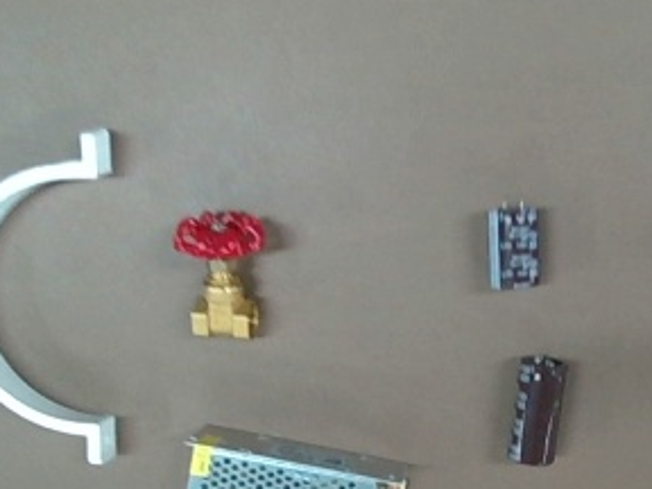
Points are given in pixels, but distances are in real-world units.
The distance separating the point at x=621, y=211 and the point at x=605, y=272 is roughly 38 millimeters.
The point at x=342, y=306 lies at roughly 547 millimeters from the camera.
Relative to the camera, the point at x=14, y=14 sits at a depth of 569 millimeters.
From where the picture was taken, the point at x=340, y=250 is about 544 millimeters away.
